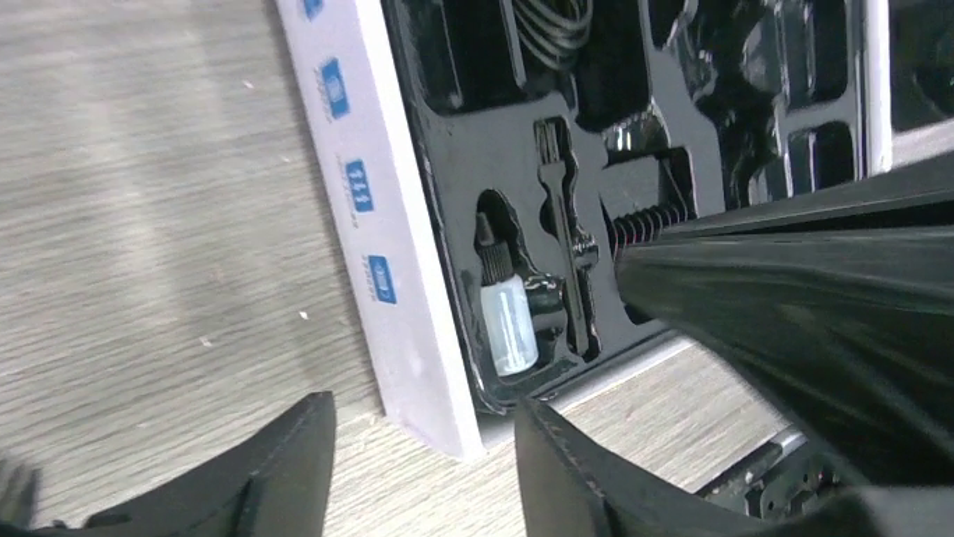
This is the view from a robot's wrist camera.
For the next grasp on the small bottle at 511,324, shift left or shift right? right
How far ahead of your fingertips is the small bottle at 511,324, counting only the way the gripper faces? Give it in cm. 4.8
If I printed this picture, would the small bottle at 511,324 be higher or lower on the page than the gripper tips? higher
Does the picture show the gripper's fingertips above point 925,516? yes
